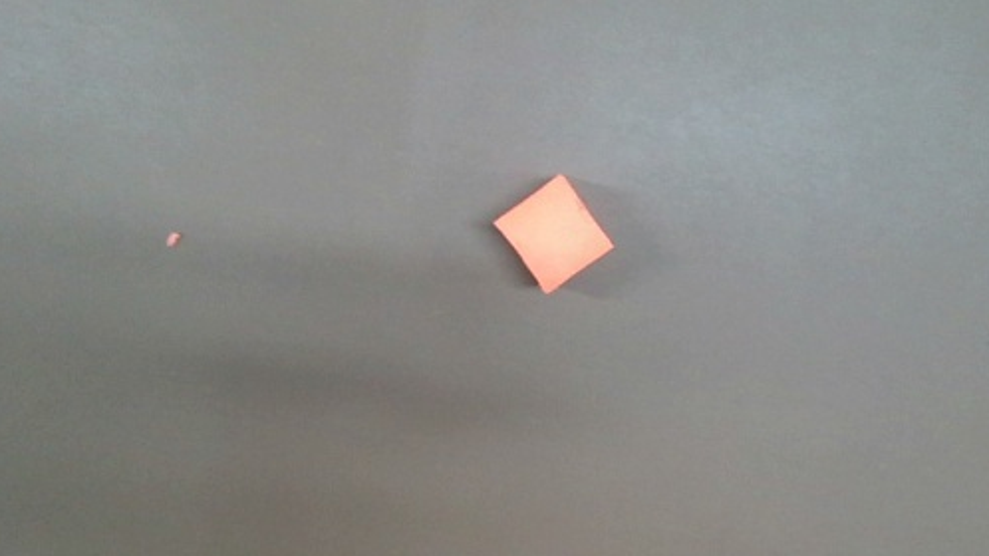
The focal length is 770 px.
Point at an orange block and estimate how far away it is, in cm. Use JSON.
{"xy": [551, 227], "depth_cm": 56.6}
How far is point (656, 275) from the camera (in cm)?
60.1
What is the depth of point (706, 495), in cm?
64.1
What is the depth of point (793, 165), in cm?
57.5
